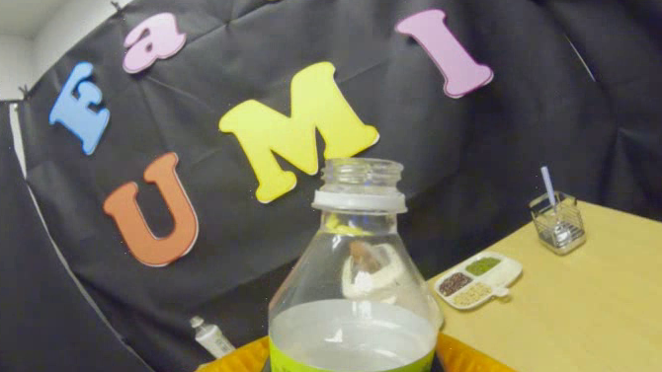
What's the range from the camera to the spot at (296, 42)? About 30.8 in.
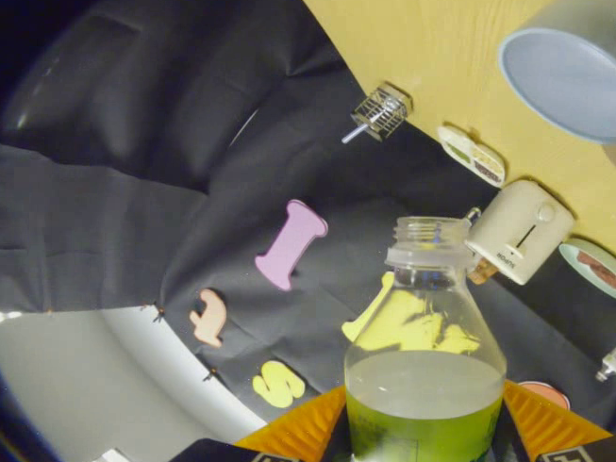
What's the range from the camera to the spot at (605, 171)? About 8.9 in.
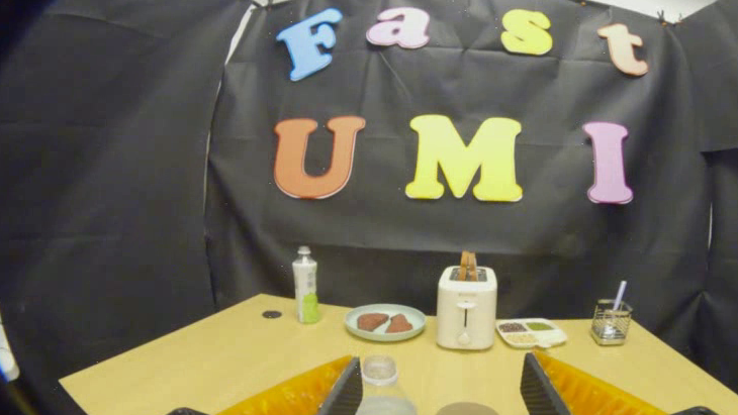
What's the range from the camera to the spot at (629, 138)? About 30.4 in.
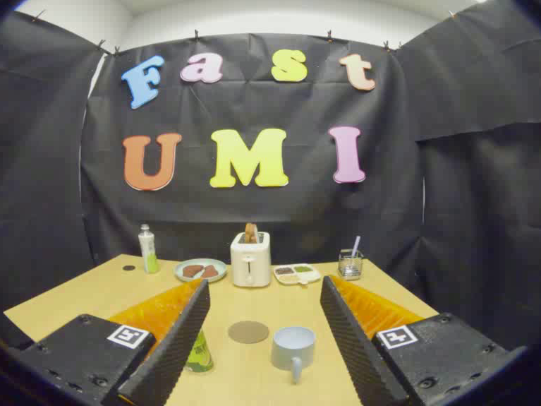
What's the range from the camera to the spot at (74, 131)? About 30.7 in.
